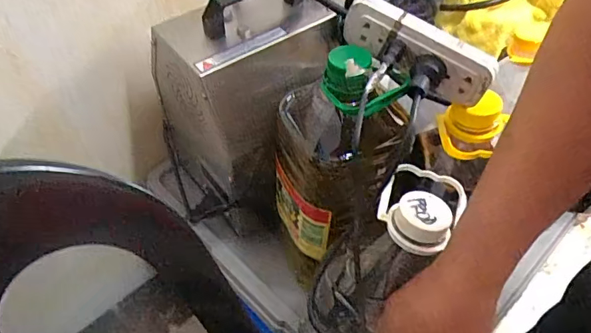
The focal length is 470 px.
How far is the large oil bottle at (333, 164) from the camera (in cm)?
54.3
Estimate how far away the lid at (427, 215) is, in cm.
45.6
